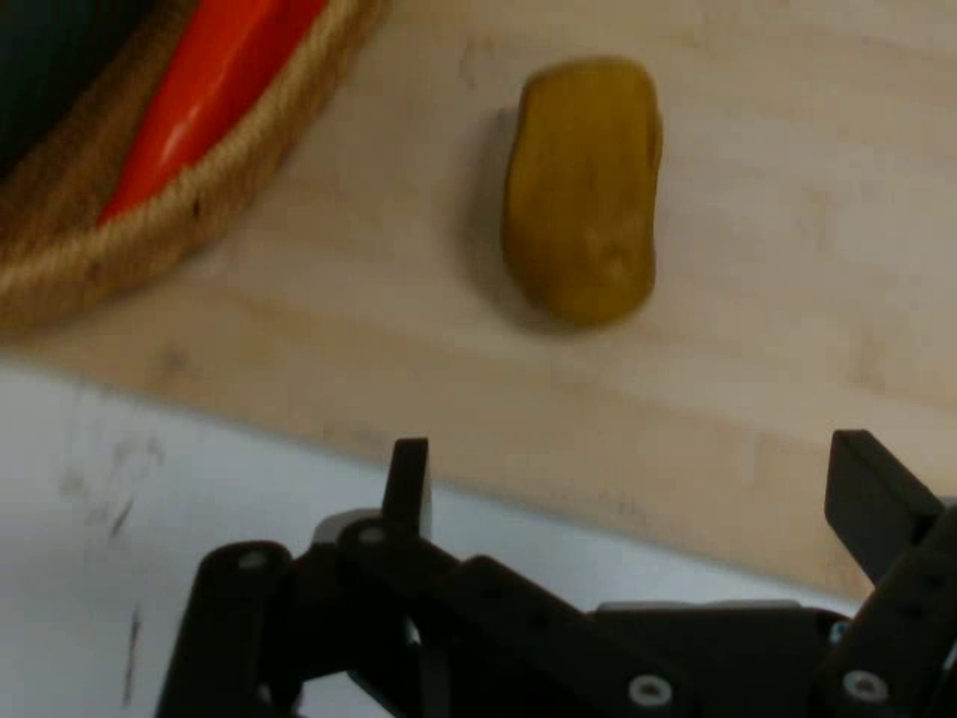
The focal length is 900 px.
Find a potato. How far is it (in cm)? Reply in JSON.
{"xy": [583, 186], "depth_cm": 28.8}
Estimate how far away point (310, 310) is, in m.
0.31
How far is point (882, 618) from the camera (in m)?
0.11
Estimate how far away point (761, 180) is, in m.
0.34
